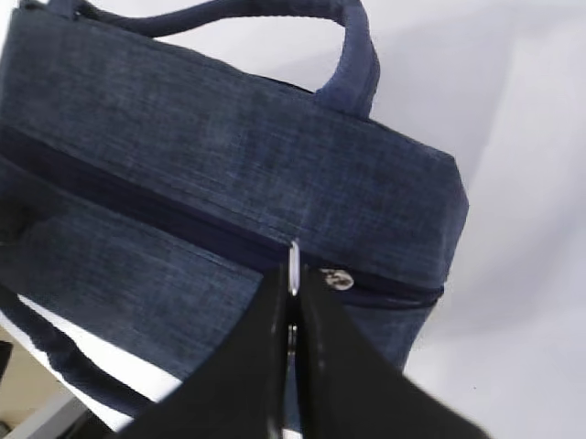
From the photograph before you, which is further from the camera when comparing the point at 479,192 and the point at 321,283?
the point at 479,192

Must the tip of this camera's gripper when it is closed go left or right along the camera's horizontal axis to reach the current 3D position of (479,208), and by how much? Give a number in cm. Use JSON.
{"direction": "right", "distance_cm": 13.5}

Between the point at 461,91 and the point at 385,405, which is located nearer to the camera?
the point at 385,405

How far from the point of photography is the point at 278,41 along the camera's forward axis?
0.35 m

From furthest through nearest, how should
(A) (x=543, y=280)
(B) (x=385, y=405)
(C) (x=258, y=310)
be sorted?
(A) (x=543, y=280) → (C) (x=258, y=310) → (B) (x=385, y=405)

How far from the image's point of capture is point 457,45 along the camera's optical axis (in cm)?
34.1

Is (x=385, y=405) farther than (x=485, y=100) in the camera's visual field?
No

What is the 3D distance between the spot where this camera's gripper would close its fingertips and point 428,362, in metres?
0.24

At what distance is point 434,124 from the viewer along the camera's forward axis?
34.0 centimetres

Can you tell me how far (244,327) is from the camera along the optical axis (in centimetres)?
8.7

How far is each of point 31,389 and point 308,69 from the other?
126.6 cm

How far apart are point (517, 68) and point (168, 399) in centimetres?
34.6

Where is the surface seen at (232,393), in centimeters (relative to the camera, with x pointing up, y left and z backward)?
(-2.8, 0.9, -6.6)

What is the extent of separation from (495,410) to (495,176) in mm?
165

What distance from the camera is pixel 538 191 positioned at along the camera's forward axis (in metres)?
0.32

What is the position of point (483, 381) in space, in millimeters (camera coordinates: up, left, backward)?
(-126, -133, -319)

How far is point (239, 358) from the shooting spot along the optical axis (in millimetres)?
76

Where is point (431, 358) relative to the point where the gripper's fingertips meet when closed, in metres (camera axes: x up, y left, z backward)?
(-0.087, -0.100, -0.206)

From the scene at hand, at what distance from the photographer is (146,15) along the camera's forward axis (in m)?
0.39

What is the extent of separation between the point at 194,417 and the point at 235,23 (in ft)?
1.13

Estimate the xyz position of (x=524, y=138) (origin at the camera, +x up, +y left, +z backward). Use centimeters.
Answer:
(4.6, -16.5, -32.7)

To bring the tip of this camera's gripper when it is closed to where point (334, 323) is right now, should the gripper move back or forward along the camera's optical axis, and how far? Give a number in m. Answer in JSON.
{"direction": "back", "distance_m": 0.033}

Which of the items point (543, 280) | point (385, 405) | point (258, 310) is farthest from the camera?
point (543, 280)

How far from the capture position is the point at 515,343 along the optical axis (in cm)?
31.7

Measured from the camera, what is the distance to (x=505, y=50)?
334 millimetres

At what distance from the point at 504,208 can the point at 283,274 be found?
26.5 centimetres

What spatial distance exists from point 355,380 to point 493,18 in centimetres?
34.4
